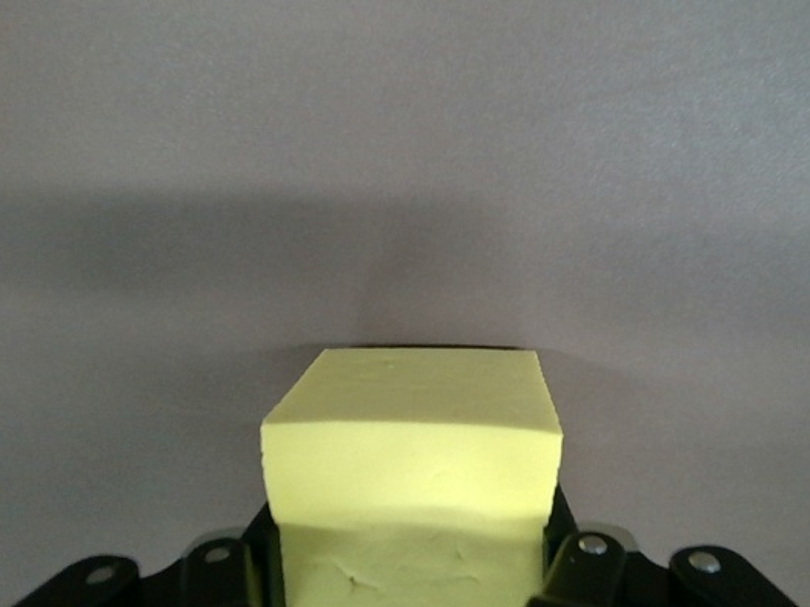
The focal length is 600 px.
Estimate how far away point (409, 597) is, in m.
0.122
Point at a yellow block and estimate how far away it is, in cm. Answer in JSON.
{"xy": [411, 458], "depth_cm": 11.8}
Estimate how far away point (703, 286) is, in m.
0.179
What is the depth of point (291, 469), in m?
0.120
